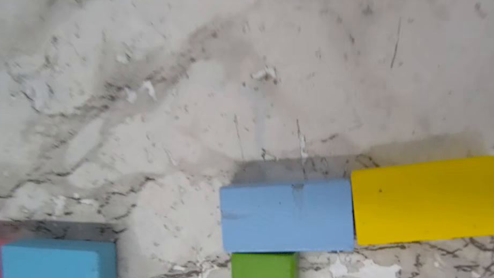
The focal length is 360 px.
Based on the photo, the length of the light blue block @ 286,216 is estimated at 2.4 in.
